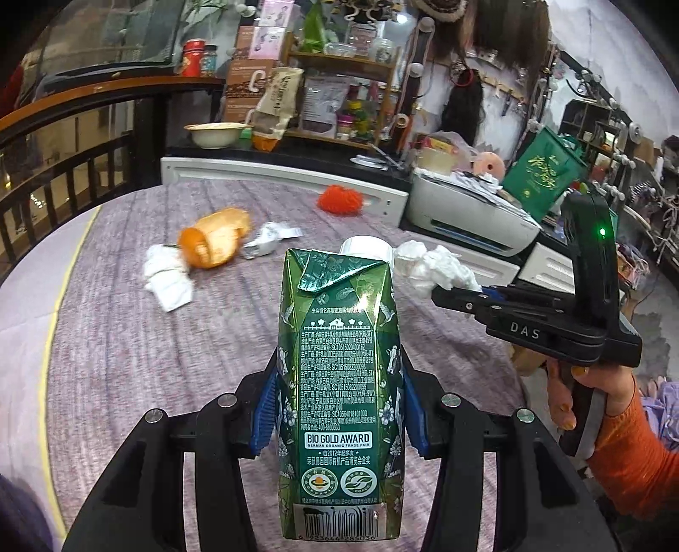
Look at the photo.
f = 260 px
Determine the 3D coordinates of the red scrubber in the camera frame, defined as x right, y down, z forward, and express them in millimetres. Answer: [2, -145, 431]
Assuming the axes x right, y down, z forward, what is the location of the orange peel in millimetres relative to the camera? Answer: [-141, -47, 264]
Camera-frame coordinates of the crumpled white tissue wad (x right, y down, z forward), in millimetres? Answer: [72, -15, 194]
What would the coordinates of the crumpled silver wrapper be in the camera's reference frame (x right, y down, z forward), in millimetres? Answer: [-85, -53, 300]
Report the vector from the camera to the flat white tissue as three numbers in millimetres, with axes x right, y down, z forward. Answer: [-177, -8, 226]
